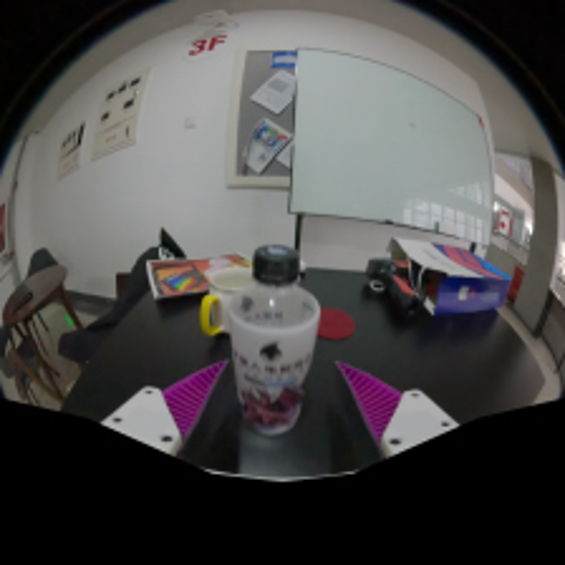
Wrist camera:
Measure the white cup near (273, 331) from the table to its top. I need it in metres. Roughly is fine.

0.16

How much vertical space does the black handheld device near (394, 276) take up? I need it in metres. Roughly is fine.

0.06

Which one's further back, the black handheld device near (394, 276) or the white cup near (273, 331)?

black handheld device

